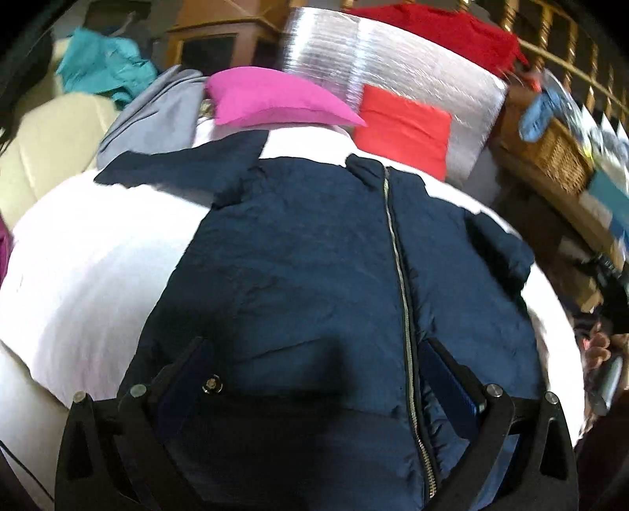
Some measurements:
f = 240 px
depth of the point at <274, 336>: 18 centimetres
deeper object, the point at <225, 120> vs the point at <249, 186>: the point at <225, 120>
the point at <369, 417> depth (from camera): 14 centimetres
the point at <465, 158> camera depth: 86 centimetres
depth of the point at <244, 429>: 12 centimetres
